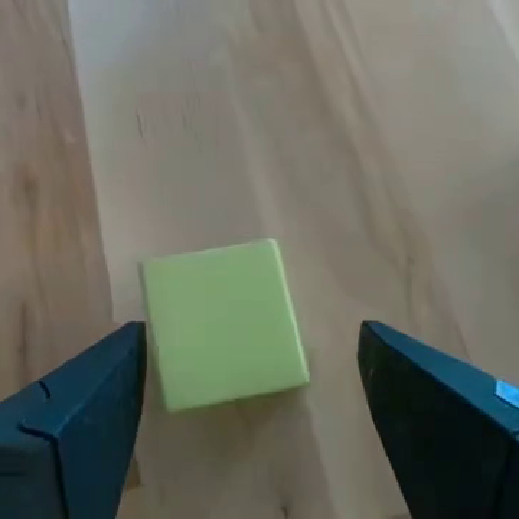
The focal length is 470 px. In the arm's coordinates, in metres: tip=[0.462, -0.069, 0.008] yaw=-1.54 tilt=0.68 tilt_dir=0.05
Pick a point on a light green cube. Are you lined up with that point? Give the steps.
Light green cube: pixel (222, 325)
Spot straight below the gripper: (258, 339)
Offset right in the picture ≈ -0.008 m
Offset up in the picture ≈ 0.001 m
Picture right, in the arm's axes = (cos(yaw), sin(yaw)) = (cos(-1.54), sin(-1.54)) = (0.031, -1.000)
Picture up, in the arm's axes = (-sin(yaw), cos(yaw)) = (1.000, 0.031)
Move = offset right × picture right + offset up × picture up = -0.008 × (0.031, -1.000) + 0.001 × (1.000, 0.031) = (0.001, 0.008) m
New position = tip + move = (0.462, -0.069) + (0.001, 0.008) = (0.463, -0.061) m
Distance to move = √(0.001² + 0.008²) = 0.008 m
Lined up (within 0.02 m)? 0.008 < 0.02, so yes
